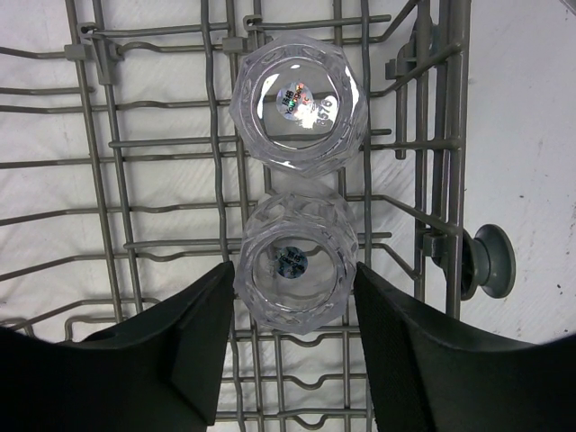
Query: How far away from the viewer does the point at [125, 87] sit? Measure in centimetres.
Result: It's 19.6 cm away.
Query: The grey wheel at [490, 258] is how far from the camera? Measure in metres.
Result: I'd say 0.131 m.
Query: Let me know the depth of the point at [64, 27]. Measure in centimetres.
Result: Roughly 19.0 cm.
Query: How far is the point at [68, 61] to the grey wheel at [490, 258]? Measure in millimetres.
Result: Around 232 mm.
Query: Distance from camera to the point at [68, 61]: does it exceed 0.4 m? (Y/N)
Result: N.
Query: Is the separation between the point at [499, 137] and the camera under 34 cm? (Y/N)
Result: Y.
